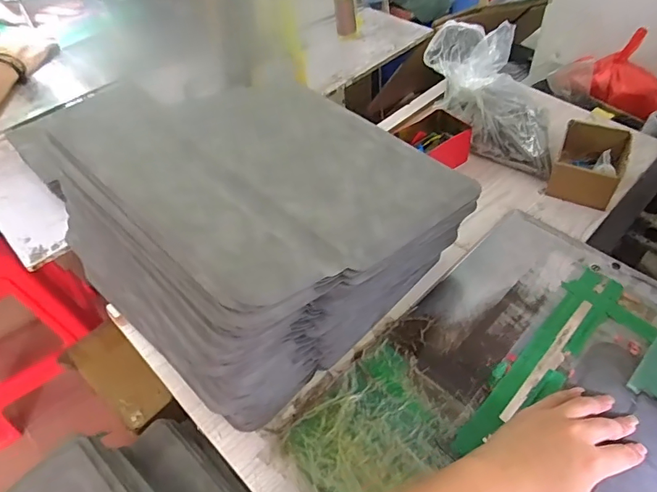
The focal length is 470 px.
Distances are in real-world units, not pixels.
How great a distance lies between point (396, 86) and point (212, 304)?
1362mm

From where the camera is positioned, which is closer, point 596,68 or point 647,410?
point 647,410

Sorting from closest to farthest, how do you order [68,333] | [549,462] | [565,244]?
[549,462]
[565,244]
[68,333]

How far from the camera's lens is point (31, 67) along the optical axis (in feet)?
3.628

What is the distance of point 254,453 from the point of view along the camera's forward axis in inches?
19.27

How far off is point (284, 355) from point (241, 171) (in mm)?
191

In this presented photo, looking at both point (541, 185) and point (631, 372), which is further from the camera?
point (541, 185)

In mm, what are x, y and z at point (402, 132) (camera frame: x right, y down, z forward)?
(125, -191, 776)

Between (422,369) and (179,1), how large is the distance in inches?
51.53

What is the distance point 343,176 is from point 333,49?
60.9cm

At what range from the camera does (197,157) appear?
0.493m

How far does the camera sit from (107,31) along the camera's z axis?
51.81 inches

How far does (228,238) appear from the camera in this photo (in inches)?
15.50

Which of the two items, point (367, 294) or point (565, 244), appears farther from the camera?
point (565, 244)

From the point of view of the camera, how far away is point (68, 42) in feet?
4.178

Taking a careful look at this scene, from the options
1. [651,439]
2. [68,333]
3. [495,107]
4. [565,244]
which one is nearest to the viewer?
[651,439]

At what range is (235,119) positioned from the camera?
1.897ft

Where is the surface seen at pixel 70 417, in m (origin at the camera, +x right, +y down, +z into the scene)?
(-0.731, 0.489, 1.401)

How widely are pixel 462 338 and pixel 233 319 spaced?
0.983 ft

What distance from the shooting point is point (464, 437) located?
1.506 feet

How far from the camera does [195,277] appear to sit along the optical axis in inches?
14.17

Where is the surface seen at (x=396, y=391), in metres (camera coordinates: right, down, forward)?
(0.074, 0.158, 0.501)

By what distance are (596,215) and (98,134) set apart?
0.633m
